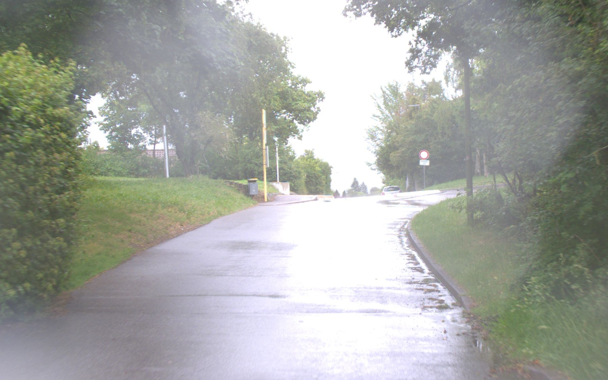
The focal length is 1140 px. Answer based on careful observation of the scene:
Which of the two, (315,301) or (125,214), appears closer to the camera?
(315,301)

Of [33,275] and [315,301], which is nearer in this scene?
[33,275]

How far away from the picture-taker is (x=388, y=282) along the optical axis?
15.0 meters

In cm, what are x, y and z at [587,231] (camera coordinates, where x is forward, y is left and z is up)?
(1118, -279, -41)

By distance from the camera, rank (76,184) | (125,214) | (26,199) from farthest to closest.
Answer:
1. (125,214)
2. (76,184)
3. (26,199)

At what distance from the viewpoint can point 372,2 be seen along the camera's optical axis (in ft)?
58.9

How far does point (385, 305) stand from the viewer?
12.5 m

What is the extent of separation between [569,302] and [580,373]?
1269 millimetres

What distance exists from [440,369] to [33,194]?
4317 millimetres

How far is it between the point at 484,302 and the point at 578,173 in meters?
2.97

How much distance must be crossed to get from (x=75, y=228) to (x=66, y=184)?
590 millimetres

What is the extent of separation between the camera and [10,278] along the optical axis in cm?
1022

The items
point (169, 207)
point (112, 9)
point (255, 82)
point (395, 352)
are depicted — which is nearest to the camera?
point (395, 352)

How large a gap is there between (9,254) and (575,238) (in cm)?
511

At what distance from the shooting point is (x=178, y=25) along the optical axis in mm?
23787

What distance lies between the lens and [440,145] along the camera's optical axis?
69.0 metres

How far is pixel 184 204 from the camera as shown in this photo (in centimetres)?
2975

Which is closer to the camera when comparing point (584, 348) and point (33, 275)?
point (584, 348)

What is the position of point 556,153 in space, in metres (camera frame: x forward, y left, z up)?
(10.30, -2.29, 0.33)

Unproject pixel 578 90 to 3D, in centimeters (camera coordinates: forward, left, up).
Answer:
(950, -230, 83)

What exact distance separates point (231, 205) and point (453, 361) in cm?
2503

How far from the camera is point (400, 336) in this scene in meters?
10.1

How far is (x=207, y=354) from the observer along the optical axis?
9.13 metres
